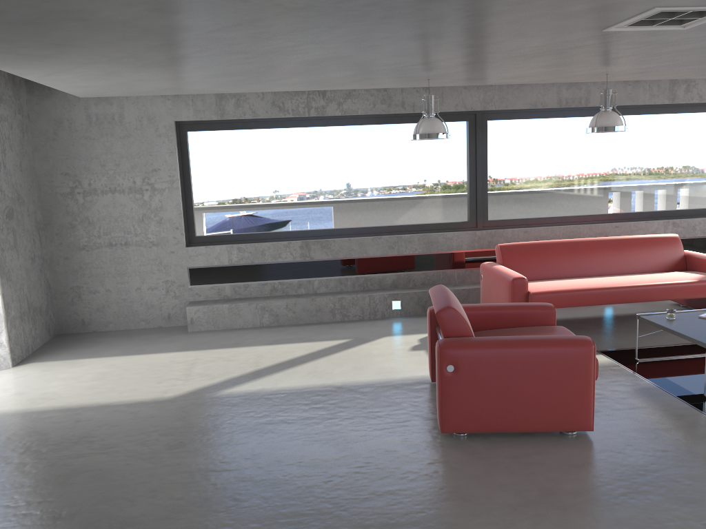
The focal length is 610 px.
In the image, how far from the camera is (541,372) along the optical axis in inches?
158

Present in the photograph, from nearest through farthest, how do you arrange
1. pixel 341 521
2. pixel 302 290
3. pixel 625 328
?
pixel 341 521
pixel 625 328
pixel 302 290

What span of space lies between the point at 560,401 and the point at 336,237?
413 cm

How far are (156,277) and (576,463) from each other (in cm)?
534

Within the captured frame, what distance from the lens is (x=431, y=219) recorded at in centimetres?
783

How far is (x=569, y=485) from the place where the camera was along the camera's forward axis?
11.5 feet

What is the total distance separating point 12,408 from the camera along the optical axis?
5067mm

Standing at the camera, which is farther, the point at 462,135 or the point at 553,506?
the point at 462,135

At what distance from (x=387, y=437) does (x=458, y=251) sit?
13.0 ft

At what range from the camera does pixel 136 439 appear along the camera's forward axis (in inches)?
172

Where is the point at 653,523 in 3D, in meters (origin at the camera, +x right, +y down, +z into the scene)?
(1.53, 1.32, 3.12)

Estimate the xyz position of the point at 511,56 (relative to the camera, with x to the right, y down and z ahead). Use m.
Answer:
(1.22, -1.60, 4.70)

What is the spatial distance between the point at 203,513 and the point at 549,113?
20.9 feet

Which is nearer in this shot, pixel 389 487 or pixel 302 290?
pixel 389 487

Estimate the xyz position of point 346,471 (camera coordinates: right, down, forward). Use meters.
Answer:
(-0.04, 1.28, 3.78)

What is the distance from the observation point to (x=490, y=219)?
7914 mm

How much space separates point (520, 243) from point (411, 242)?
1.34 m

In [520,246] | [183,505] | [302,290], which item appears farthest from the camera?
[302,290]

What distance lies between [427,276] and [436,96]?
2.23 m

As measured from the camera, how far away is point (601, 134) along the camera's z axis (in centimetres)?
790

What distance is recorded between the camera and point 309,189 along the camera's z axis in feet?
24.9

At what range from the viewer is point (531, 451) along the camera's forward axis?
12.9ft

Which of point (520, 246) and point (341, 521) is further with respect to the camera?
point (520, 246)
